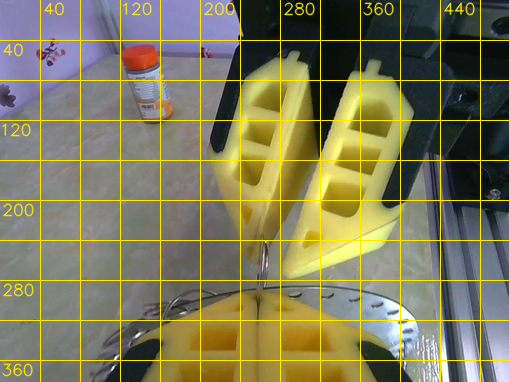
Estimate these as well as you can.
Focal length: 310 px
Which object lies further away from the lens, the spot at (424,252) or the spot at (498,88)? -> the spot at (424,252)
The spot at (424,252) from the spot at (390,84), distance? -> around 255 mm
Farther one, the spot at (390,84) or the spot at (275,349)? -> the spot at (390,84)
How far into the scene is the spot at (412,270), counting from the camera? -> around 279 mm
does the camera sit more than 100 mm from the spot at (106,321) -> yes
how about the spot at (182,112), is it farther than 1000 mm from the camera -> no
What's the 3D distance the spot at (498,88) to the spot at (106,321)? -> around 304 mm
